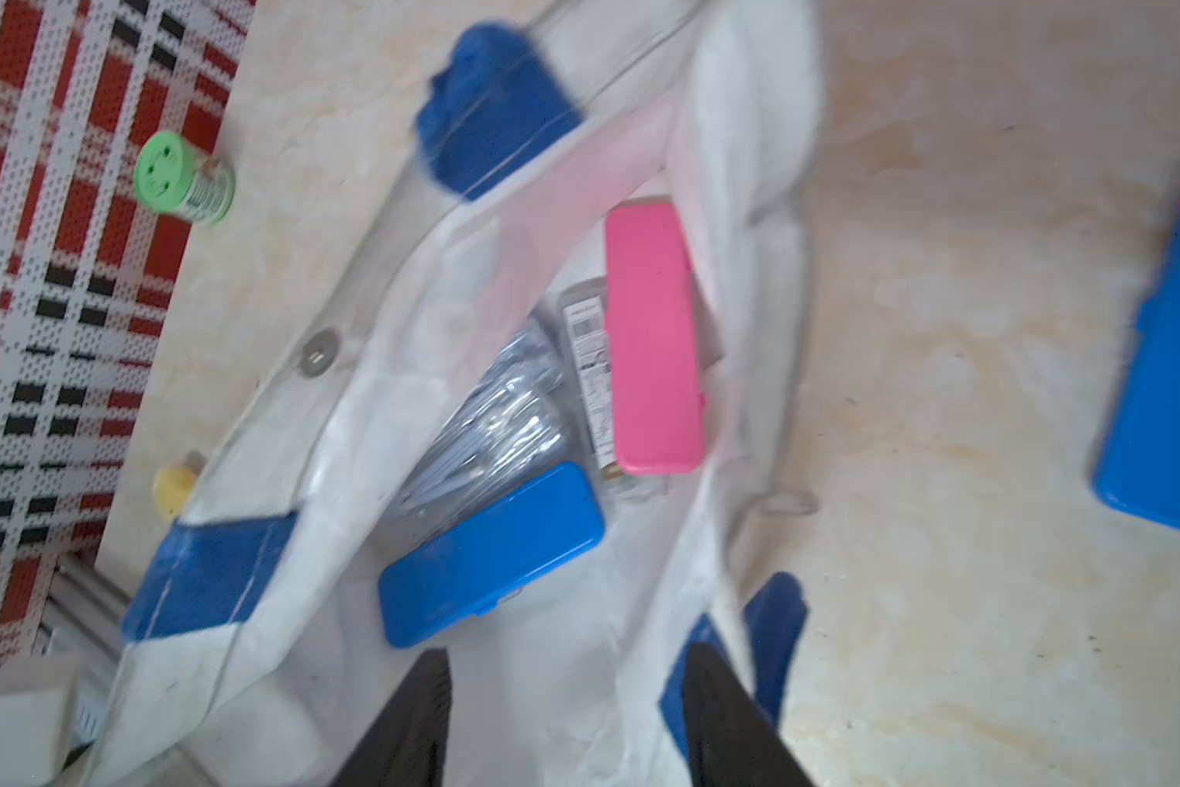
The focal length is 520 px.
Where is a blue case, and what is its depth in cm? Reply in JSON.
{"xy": [538, 527], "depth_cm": 30.5}
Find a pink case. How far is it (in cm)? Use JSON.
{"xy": [652, 324], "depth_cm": 30.6}
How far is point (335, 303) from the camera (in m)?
0.150
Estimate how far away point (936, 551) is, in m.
0.282
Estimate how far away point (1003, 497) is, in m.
0.275
